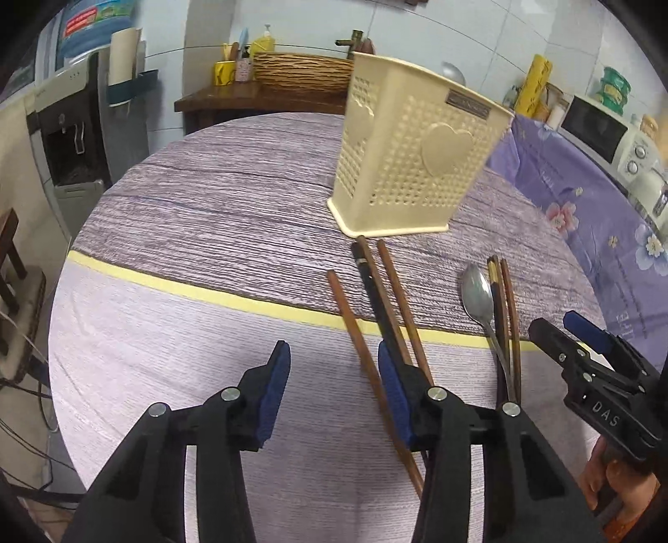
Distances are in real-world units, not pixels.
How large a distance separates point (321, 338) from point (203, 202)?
17.9 cm

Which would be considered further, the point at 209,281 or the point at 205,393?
the point at 209,281

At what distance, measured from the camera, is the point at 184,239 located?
0.622ft

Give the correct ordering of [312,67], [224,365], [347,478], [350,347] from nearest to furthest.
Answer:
[347,478] < [224,365] < [350,347] < [312,67]

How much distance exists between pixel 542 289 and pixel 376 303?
0.24 metres

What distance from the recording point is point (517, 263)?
0.871 feet

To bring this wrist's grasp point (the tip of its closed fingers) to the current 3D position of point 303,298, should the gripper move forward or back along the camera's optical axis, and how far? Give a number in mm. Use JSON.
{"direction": "forward", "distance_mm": 48}

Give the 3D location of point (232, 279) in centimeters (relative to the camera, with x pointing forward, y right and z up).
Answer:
(17.5, -7.4, 0.1)

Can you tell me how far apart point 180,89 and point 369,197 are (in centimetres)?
83.3

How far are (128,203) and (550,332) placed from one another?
15.55 inches

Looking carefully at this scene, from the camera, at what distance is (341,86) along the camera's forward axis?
0.62m

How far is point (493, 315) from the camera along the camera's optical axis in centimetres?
20.3

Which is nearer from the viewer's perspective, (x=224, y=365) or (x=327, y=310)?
(x=224, y=365)

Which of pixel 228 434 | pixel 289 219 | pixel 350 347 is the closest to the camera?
pixel 228 434

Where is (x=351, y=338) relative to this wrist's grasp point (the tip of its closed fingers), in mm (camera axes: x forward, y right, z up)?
(34, 11, -4)

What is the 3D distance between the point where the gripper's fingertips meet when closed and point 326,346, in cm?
2.9

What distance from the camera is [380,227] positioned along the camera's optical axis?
0.23 meters

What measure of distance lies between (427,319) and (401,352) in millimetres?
41

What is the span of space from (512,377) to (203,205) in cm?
32.2

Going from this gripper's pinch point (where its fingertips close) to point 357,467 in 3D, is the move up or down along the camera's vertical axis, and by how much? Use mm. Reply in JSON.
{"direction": "down", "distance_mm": 68}

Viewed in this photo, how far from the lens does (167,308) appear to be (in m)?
0.15

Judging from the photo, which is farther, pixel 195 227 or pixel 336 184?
pixel 336 184

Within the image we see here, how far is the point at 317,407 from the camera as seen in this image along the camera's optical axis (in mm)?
132

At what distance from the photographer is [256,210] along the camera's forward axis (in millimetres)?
228

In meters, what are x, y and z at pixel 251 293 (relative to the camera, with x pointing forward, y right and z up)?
(0.172, -0.057, -0.009)

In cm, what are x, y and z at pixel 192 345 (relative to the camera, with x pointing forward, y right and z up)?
(13.9, -8.9, -4.1)

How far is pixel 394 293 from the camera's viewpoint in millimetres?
195
